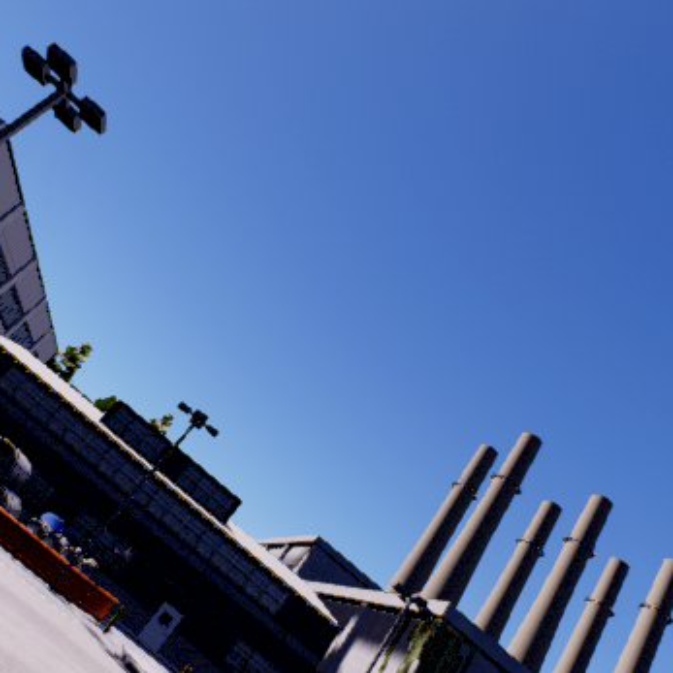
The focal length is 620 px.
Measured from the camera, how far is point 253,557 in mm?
37765

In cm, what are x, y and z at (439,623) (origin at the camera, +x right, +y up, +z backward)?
(511, -1461, -3106)

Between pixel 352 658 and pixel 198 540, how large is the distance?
1183 centimetres

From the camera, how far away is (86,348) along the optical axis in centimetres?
6495

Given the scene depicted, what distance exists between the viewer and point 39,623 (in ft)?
58.9

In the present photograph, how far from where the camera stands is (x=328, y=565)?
6015 cm

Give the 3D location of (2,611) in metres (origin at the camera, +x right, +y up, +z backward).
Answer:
(-8.87, -7.32, -15.62)

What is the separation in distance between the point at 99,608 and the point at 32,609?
970 centimetres

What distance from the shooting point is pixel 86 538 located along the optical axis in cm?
3512

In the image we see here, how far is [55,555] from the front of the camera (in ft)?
86.9

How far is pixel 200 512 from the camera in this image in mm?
37545

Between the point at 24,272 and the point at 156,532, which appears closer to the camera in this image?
the point at 156,532

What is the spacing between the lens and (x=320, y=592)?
155 ft

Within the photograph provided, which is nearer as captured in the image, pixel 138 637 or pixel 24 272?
pixel 138 637

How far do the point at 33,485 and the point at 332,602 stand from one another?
23.8 m

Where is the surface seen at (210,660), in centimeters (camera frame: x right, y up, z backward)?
(-750, -1910, -3518)

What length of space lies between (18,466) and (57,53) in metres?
22.0

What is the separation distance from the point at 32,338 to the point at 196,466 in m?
26.3

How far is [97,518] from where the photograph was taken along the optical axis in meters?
35.5

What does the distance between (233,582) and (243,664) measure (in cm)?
469
